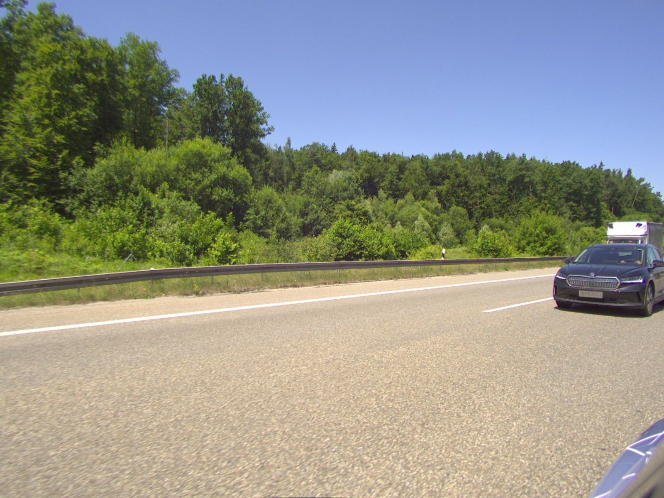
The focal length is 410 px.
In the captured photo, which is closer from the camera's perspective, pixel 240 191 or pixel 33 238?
pixel 33 238

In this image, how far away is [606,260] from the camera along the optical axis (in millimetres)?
10482

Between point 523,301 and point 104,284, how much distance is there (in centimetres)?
1139

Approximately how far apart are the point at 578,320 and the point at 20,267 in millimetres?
15939

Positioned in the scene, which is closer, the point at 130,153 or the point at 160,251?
the point at 160,251

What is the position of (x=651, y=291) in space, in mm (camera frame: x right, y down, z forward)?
(6946, 883, 9401)

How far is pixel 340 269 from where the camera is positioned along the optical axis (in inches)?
728

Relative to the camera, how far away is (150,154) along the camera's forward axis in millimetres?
39350

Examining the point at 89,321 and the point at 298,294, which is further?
the point at 298,294

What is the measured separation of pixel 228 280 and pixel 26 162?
35891 mm

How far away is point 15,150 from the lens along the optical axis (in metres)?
35.9

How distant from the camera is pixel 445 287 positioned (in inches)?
593

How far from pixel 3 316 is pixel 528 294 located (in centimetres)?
1399

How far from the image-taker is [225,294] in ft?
40.0

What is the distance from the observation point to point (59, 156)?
120ft

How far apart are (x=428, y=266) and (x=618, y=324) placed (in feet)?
47.2

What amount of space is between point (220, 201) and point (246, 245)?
11.4 meters

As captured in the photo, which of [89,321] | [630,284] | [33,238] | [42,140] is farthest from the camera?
[42,140]

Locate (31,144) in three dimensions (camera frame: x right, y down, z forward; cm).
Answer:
(-2738, -917, 3591)

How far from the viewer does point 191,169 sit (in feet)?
134

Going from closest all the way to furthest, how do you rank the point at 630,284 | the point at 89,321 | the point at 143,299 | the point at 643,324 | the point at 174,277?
the point at 89,321, the point at 643,324, the point at 630,284, the point at 143,299, the point at 174,277

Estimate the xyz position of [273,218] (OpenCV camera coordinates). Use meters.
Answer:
(-7.33, -3.72, 51.04)

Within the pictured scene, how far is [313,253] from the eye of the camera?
32.7m
